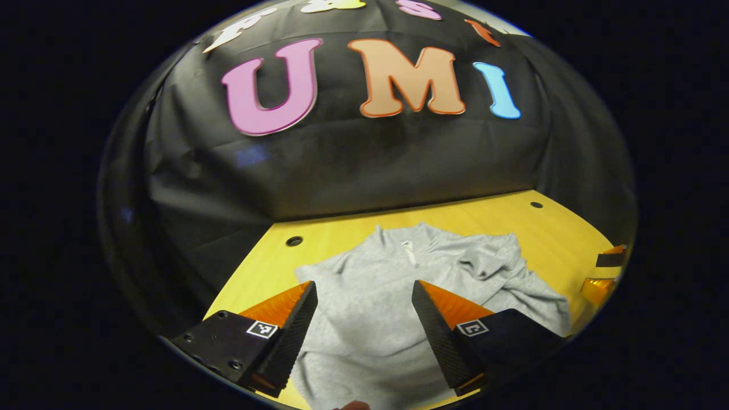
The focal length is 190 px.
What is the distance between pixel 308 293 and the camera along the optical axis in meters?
0.118

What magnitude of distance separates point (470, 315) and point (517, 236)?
0.458 meters

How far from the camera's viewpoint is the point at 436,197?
0.587m

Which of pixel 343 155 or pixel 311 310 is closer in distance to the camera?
pixel 311 310

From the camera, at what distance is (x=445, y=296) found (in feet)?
0.338

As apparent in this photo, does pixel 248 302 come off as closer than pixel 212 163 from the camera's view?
Yes

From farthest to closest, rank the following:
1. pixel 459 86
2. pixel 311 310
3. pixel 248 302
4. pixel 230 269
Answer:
pixel 230 269 > pixel 459 86 > pixel 248 302 > pixel 311 310

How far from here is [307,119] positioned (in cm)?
43.4

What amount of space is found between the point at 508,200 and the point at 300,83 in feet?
2.730

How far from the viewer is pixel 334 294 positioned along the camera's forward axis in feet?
0.893

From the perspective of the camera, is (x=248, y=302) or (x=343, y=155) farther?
(x=343, y=155)

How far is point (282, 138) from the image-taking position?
456 mm

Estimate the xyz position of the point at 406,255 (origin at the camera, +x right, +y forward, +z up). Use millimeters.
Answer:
(90, 358, -116)

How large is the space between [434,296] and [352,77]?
1.818 feet

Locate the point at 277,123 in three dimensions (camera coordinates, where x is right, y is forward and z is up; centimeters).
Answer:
(-24.7, 42.8, 26.9)

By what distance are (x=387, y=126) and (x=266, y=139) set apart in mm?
354

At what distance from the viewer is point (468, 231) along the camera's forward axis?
0.434 metres

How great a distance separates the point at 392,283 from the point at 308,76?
23.19 inches

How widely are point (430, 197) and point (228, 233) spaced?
0.747 m

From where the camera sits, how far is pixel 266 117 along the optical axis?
1.355 ft

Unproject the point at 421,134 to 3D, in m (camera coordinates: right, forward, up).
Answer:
(0.170, 0.480, 0.241)

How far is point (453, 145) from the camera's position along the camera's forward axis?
1.582 ft

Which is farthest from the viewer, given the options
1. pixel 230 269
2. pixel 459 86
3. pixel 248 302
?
pixel 230 269
